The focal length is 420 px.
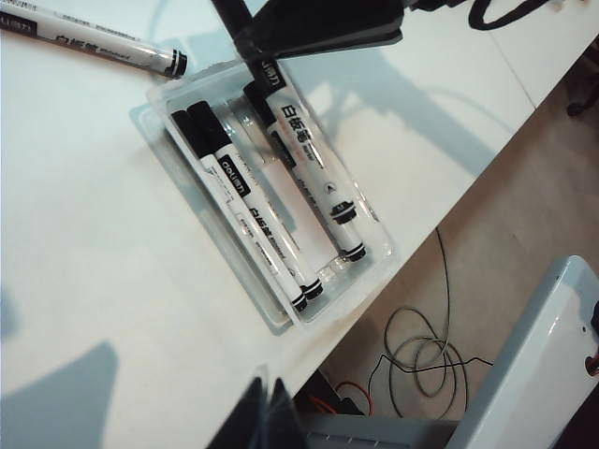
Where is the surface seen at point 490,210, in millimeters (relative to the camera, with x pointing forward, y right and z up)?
(1666, 717, 61)

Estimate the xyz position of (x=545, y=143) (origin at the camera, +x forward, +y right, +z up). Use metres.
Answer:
(1.998, 1.111, 0.384)

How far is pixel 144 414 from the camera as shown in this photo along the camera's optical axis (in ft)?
0.726

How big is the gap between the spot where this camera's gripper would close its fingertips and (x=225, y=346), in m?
0.164

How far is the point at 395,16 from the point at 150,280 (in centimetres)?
18.2

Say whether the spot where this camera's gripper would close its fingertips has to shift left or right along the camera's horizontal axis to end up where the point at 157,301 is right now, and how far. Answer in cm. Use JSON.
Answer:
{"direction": "left", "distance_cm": 7.4}

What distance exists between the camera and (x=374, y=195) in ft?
1.117

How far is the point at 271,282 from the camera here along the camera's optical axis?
0.261 m

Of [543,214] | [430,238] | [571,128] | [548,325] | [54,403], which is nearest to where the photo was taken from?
[54,403]

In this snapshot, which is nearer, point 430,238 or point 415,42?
point 415,42

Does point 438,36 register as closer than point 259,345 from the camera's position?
No

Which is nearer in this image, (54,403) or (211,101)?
(54,403)

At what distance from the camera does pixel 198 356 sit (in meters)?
0.242

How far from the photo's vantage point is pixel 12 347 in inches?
7.83

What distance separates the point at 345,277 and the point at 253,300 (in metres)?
0.066

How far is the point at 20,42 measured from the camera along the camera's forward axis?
0.754 feet

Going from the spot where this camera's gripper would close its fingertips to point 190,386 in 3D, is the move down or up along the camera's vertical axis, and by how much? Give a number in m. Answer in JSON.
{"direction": "down", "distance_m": 0.051}

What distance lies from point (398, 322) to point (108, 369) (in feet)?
3.854

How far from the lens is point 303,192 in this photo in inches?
11.59

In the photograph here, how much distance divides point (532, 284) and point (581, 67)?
148.2cm

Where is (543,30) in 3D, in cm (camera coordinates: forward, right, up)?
(57.0, 31.6, 26.2)

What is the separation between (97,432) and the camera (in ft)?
0.686

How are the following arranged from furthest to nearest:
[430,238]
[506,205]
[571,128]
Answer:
[571,128] > [506,205] > [430,238]

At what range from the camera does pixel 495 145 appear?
446mm

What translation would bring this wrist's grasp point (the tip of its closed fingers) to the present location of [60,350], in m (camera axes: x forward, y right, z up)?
(0.114, -0.111, -0.023)

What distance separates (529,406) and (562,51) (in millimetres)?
469

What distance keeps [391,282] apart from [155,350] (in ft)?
3.789
